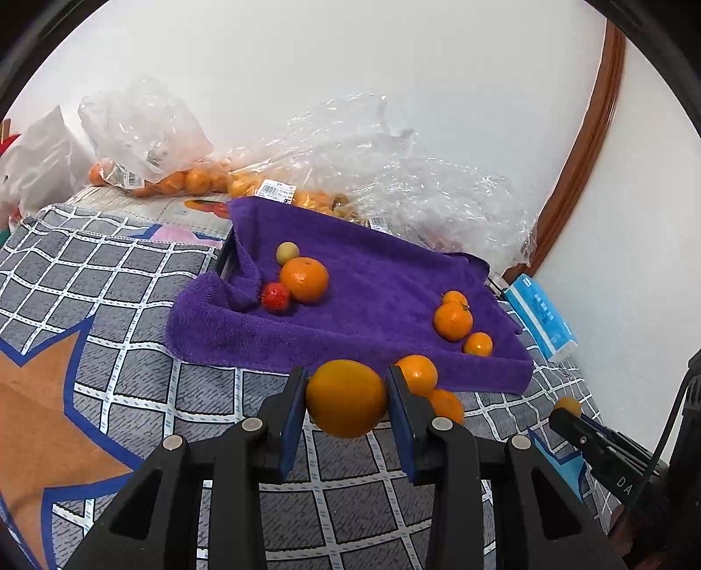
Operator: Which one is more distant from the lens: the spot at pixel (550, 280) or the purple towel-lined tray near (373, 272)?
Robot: The spot at pixel (550, 280).
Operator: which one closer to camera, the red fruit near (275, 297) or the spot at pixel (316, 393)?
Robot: The spot at pixel (316, 393).
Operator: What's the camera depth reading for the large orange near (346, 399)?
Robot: Approx. 3.8 inches.
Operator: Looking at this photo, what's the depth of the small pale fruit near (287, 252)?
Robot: Approx. 9.8 inches.
